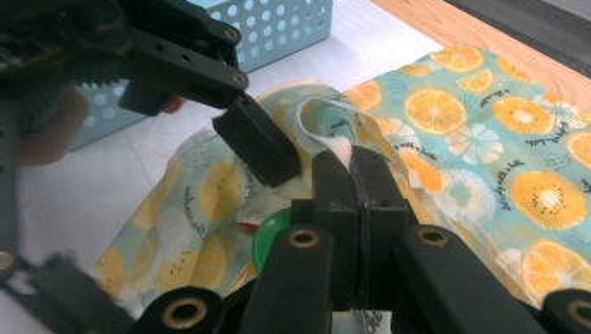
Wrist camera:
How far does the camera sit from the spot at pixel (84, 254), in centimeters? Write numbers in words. Twenty-five centimetres.
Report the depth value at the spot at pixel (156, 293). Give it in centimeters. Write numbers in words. Eighteen centimetres.
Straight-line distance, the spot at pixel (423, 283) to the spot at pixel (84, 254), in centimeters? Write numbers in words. Twenty-five centimetres.
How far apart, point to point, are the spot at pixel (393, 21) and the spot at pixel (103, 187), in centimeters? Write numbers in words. Thirty-two centimetres.
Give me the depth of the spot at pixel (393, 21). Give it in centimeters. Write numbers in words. Forty centimetres.
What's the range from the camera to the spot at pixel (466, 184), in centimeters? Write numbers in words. Twenty-six centimetres.
